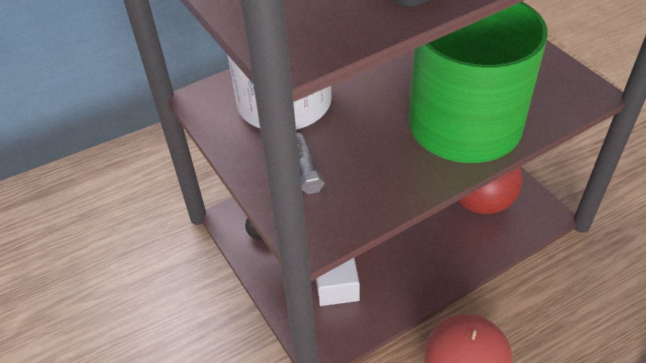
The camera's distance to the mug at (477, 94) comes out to 44.7 centimeters.
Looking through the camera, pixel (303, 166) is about 48.6 centimeters away.
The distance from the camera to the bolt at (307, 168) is 48.3 centimeters.
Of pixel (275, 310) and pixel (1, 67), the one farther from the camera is pixel (1, 67).
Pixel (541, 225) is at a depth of 65.4 centimeters.
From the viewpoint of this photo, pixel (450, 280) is 61.6 centimeters away.
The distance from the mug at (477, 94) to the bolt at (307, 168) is 13.0 centimeters.
